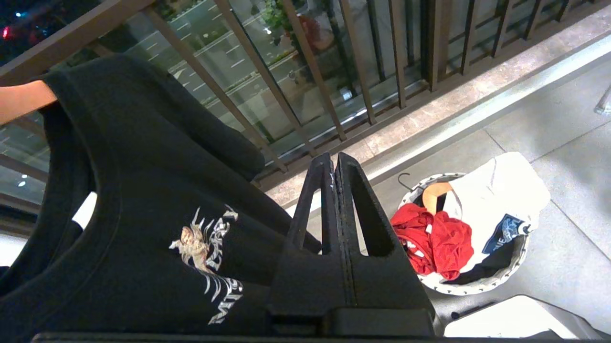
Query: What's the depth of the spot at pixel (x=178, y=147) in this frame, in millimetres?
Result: Its depth is about 399 millimetres.
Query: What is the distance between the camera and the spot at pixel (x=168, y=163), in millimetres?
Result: The spot at pixel (x=168, y=163) sits about 379 millimetres away.
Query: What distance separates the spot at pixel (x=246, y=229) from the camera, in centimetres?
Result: About 47.8 centimetres from the camera.
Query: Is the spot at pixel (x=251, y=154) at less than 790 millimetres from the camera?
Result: Yes.
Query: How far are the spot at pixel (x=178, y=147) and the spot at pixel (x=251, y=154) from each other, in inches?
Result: The distance is about 7.0 inches.
